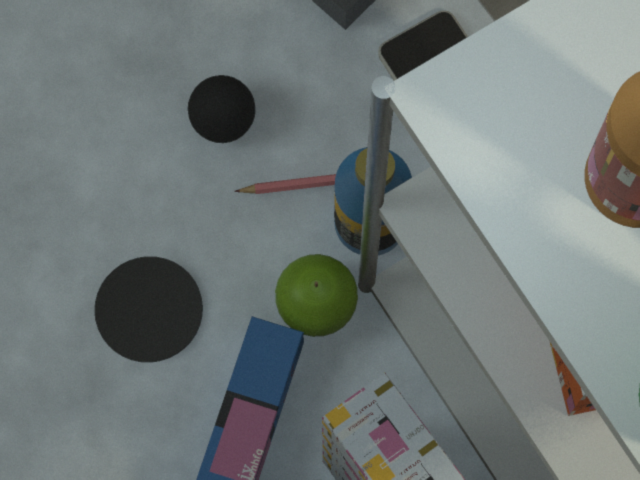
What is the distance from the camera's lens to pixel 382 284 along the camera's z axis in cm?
146.2

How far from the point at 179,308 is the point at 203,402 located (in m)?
0.081

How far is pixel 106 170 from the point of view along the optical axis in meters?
1.503

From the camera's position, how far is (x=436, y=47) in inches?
59.98

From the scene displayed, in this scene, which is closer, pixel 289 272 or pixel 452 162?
pixel 452 162

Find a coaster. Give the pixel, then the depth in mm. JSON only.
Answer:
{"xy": [148, 309], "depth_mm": 1466}

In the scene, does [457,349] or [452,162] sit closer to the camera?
[452,162]

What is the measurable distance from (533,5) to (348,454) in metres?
0.360

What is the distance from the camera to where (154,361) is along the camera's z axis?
4.777ft

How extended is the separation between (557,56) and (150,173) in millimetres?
548

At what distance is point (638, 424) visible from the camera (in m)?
0.976

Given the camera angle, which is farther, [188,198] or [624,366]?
[188,198]

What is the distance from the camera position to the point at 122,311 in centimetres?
146.6

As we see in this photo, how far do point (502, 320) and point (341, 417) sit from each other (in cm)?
13.0

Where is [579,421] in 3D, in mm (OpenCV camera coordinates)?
(175, 123, 1204)

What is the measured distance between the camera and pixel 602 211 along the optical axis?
1.006m

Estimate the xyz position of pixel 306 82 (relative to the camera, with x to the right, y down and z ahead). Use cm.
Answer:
(-1.2, -13.5, 152.4)

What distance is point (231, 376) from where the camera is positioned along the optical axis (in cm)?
141.4
